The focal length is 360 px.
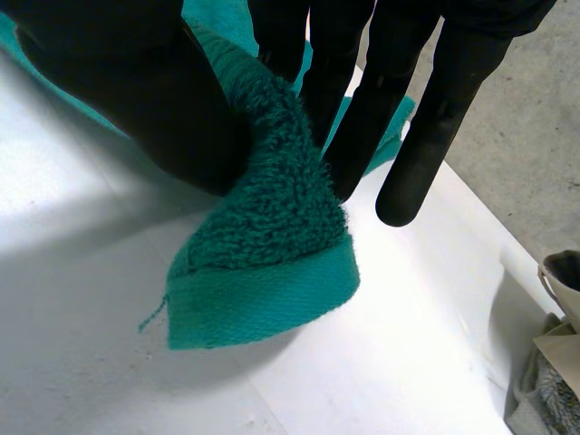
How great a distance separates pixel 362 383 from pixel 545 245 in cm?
51.7

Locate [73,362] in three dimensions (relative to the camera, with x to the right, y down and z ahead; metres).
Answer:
(-0.064, 0.044, 0.106)

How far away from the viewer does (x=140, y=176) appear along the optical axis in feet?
0.540

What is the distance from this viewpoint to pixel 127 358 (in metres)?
0.116

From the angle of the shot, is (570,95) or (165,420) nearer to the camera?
(165,420)

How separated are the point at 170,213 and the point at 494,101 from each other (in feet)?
1.772

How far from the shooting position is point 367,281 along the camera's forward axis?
223 millimetres

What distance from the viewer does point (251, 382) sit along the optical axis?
136 millimetres

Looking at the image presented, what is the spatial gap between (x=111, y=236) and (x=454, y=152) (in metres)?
0.563

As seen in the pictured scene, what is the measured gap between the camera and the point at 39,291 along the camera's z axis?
0.112 metres

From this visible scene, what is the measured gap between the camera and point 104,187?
150mm

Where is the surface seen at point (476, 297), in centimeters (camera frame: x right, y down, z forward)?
(16.5, 7.2, 30.9)

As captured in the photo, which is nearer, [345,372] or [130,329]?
[130,329]

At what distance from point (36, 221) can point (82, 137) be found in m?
0.051

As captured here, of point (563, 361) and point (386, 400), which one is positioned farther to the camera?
point (563, 361)

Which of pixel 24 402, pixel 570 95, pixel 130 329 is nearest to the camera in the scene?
pixel 24 402

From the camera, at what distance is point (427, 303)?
25.1 centimetres

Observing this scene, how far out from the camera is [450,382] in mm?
212

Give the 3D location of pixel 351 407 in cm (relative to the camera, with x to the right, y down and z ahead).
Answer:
(2.9, 8.6, 15.8)

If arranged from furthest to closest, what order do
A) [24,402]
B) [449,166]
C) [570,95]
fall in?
1. [449,166]
2. [570,95]
3. [24,402]

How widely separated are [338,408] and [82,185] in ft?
0.467

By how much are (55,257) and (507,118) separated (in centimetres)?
59.2

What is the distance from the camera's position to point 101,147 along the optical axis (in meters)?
0.162
